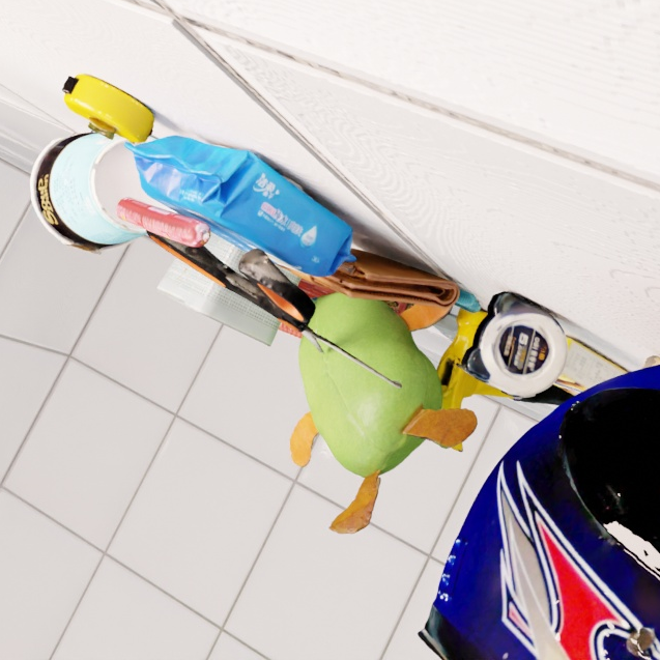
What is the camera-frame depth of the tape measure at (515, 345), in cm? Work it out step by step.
Edge pixels: (540, 305), (499, 391)
Real span across the view ≈ 6.6 cm
Span in the image = √((540 - 499)² + (391 - 305)²) = 95 px
Focal length ≈ 950 px
Distance = focal length × real span / span in the image = 950 × 6.6 / 95 = 66.0 cm
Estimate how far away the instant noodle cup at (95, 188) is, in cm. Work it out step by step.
Edge pixels: (31, 203), (161, 203)
Real span across the view ≈ 10.8 cm
Span in the image = 161 - 31 = 130 px
Distance = focal length × real span / span in the image = 950 × 10.8 / 130 = 78.9 cm
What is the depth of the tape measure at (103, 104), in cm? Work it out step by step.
Edge pixels: (63, 86), (151, 133)
Real span across the view ≈ 6.7 cm
Span in the image = √((151 - 63)² + (133 - 86)²) = 100 px
Distance = focal length × real span / span in the image = 950 × 6.7 / 100 = 63.6 cm
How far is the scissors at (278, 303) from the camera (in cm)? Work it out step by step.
Edge pixels: (159, 235), (397, 388)
Real span across the view ≈ 20.9 cm
Span in the image = √((397 - 159)² + (388 - 235)²) = 283 px
Distance = focal length × real span / span in the image = 950 × 20.9 / 283 = 70.2 cm
